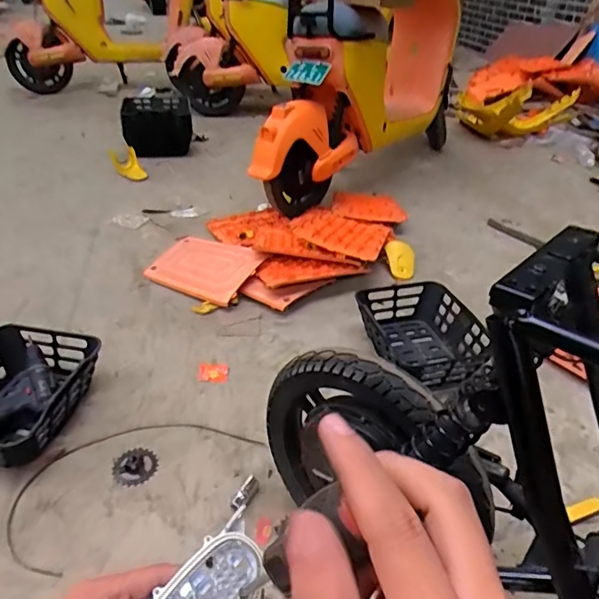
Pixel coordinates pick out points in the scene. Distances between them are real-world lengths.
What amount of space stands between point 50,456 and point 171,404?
262 mm

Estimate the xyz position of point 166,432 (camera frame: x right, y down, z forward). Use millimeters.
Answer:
(-282, 282, 1075)

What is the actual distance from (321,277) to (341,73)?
778mm

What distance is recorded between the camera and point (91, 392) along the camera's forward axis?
1134mm

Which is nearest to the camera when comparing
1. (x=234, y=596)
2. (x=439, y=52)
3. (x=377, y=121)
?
(x=234, y=596)

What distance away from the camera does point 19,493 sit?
93.3 cm

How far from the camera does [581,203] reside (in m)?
2.22

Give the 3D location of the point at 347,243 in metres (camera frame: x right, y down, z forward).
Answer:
(0.148, -0.175, 1.569)

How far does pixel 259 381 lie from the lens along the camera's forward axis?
3.949 feet

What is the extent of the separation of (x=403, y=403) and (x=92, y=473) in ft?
2.19

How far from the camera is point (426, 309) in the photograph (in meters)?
1.41

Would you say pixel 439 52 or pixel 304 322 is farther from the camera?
pixel 439 52

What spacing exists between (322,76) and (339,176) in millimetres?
438

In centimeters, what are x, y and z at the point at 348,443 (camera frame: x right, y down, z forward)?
(1.8, 5.4, 18.8)

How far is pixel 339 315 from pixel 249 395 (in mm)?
387

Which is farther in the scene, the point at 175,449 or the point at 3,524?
the point at 175,449

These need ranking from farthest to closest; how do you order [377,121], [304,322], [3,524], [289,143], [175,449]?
1. [377,121]
2. [289,143]
3. [304,322]
4. [175,449]
5. [3,524]

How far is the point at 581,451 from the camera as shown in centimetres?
108.5

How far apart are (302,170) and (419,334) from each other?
2.551ft

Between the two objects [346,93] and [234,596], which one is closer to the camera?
[234,596]

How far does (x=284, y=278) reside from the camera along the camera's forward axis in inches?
56.81

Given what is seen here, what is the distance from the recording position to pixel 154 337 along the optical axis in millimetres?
1304

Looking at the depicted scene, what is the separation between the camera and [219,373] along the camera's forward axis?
4.022ft
